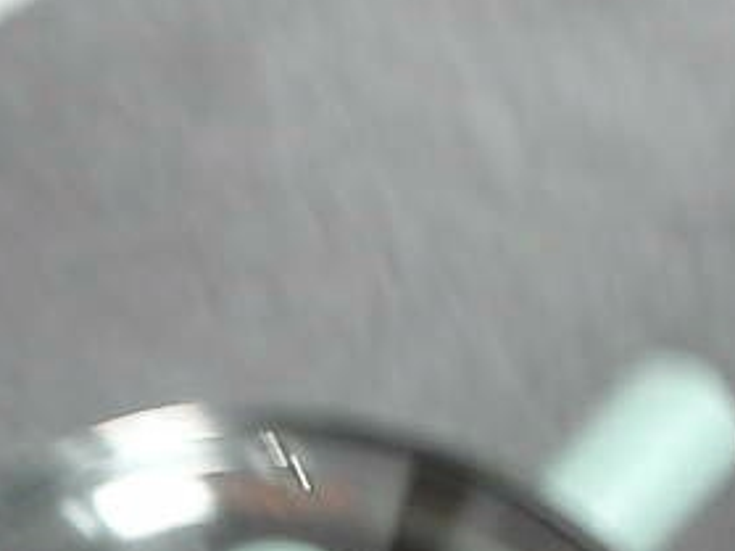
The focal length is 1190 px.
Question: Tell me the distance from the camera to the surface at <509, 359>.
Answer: Roughly 48.5 centimetres.

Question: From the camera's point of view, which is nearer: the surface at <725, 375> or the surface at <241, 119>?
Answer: Going with the surface at <725, 375>.

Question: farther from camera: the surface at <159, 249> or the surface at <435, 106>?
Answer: Looks like the surface at <435, 106>.

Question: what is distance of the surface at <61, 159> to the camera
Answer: It's 56.2 centimetres away.

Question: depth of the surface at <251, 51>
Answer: About 65.3 centimetres.

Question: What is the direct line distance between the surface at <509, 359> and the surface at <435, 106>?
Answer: Approximately 18.6 centimetres.

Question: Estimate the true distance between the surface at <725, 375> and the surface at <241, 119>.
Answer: That's roughly 25.9 centimetres.

